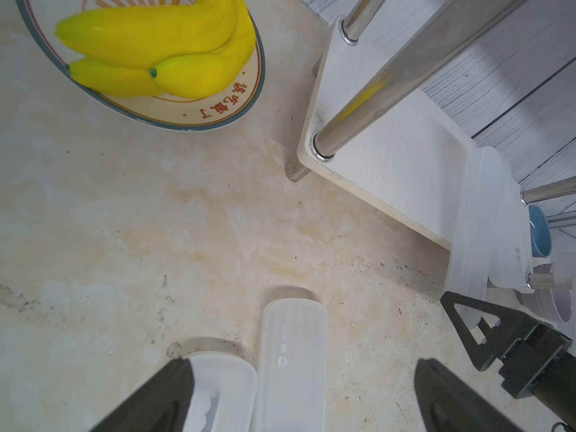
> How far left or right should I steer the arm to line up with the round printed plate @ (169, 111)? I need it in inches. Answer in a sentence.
Centering the tool tip on the round printed plate calls for a sideways translation of 4.7 inches left.
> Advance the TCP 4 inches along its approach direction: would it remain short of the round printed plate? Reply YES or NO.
YES
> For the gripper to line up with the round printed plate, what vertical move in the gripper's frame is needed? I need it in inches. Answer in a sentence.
The up/down move of the end effector in its own frame that lines it up with the round printed plate is 3.1 inches up.
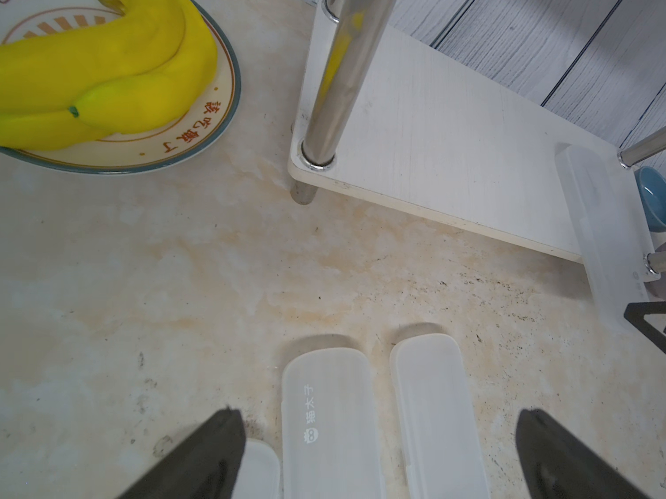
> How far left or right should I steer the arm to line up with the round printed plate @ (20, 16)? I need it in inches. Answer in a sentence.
Centering the tool tip on the round printed plate calls for a sideways translation of 10.5 inches left.
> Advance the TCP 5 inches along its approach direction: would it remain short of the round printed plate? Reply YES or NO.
YES
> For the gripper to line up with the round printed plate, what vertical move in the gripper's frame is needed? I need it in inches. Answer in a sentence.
The up/down move of the end effector in its own frame that lines it up with the round printed plate is 5.3 inches up.
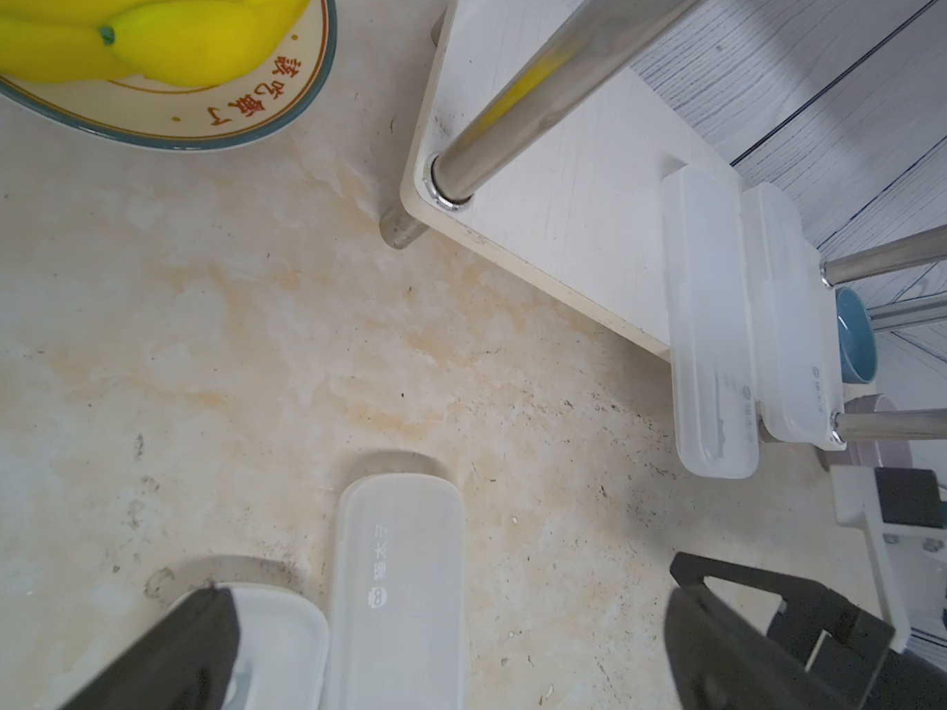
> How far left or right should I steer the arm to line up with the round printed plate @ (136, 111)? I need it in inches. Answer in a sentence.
Centering the tool tip on the round printed plate calls for a sideways translation of 5.5 inches left.
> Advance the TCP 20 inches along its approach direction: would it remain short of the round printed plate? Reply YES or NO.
NO
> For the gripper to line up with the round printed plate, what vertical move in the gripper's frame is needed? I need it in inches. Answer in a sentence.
The up/down move of the end effector in its own frame that lines it up with the round printed plate is 3.1 inches up.
